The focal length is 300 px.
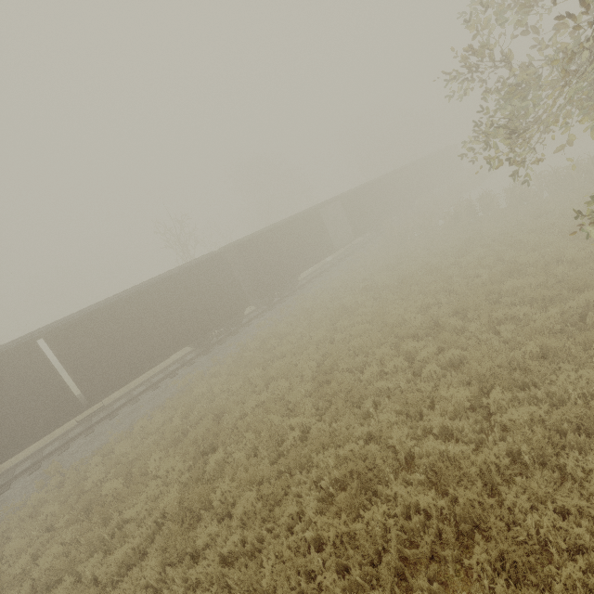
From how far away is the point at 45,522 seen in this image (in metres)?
9.17

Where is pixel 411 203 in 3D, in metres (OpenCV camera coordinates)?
(12.08, -9.83, 31.31)

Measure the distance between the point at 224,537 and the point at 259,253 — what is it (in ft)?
49.2

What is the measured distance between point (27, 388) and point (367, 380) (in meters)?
13.0

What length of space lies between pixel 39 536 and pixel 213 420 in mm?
5644

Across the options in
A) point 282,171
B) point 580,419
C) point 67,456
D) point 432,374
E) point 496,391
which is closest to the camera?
point 580,419

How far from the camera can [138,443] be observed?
1112 cm

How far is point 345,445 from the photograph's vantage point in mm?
6391

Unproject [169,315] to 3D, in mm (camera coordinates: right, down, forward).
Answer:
(-6533, 926, 15203)

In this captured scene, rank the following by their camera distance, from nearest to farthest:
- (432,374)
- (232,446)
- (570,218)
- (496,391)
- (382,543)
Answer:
(382,543) → (496,391) → (432,374) → (232,446) → (570,218)

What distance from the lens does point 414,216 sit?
25.1 meters

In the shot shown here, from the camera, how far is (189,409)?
464 inches

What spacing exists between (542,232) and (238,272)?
1589 centimetres

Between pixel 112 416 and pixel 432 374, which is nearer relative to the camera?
pixel 432 374

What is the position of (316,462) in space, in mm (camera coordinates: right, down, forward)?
(418, 3637, 6520)

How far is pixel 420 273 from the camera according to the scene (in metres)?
15.2

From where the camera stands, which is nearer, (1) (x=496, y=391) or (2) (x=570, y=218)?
(1) (x=496, y=391)

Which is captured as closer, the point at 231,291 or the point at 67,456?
the point at 67,456

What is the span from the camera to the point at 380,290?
50.2 ft

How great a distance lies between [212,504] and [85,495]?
5334mm

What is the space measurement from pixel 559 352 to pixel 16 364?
57.1ft

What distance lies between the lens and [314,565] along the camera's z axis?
4.83 meters

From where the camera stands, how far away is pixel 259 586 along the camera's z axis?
4.88 meters
